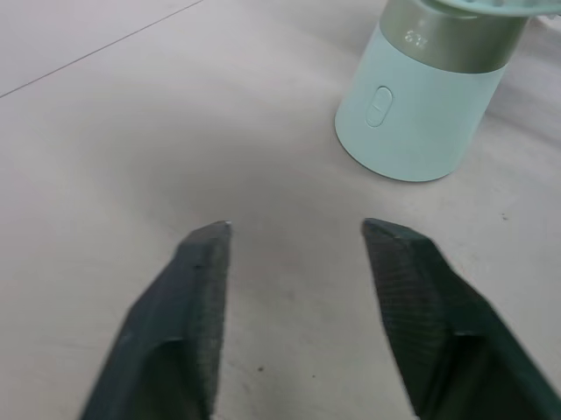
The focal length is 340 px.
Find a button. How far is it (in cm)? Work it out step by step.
Location: (382, 104)
Opposite edges: (369, 125), (388, 88)
Span in pixels = √((388 - 369)² + (125 - 88)²) = 42 px
Physical span ≈ 2.0 cm
Distance from the camera = focal length × physical span / span in pixels = 340 × 2.0 / 42 = 16.2 cm
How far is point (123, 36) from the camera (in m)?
0.25
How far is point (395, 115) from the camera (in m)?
0.17
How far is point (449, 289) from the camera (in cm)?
6.6
